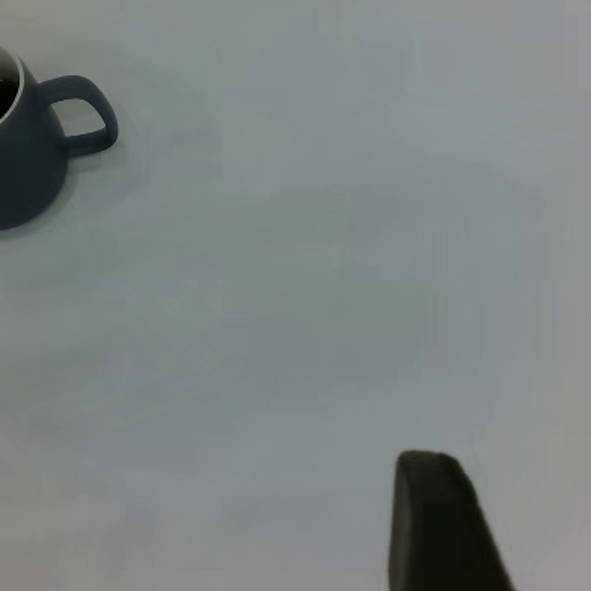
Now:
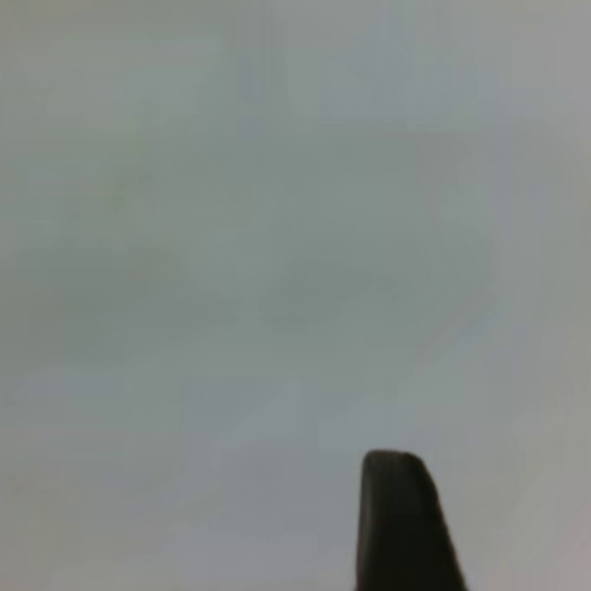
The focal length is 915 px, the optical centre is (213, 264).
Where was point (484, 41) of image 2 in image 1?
[396, 72]
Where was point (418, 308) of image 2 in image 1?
[368, 336]
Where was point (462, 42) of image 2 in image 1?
[375, 76]
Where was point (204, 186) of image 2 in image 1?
[146, 247]
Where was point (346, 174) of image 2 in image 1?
[281, 216]
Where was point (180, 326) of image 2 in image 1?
[138, 388]
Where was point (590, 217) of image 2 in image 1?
[520, 225]
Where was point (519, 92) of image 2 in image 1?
[436, 116]
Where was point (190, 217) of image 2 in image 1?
[136, 280]
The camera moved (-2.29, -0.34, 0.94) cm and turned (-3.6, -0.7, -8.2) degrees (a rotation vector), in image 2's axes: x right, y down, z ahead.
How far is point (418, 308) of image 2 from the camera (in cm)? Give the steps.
Match in image 1: (368, 336)
Lens distortion: small
Corrected for the turn = (368, 336) rotated by (3.6, 0.7, 8.2) degrees = (371, 301)
Shift in x = 371 - 418 = -47 px
Pixels from centre = 371 - 213 = 158 px
Depth = (focal length × move right - pixels from centre × move ahead) / shift = (915 × (-2.29) - 158 × 0.94) / (-47) = (-2095.35 - 148.52) / (-47) = -2243.87 / (-47) = 47.7 cm
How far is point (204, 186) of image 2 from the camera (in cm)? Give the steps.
Match in image 1: (146, 247)
Lens distortion: small
Corrected for the turn = (146, 247) rotated by (3.6, 0.7, 8.2) degrees = (164, 181)
Shift in x = 164 - 204 = -40 px
Pixels from centre = 164 - 213 = -49 px
Depth = (focal length × move right - pixels from centre × move ahead) / shift = (915 × (-2.29) - (-49) × 0.94) / (-40) = (-2095.35 - (-46.06)) / (-40) = -2049.29 / (-40) = 51.2 cm
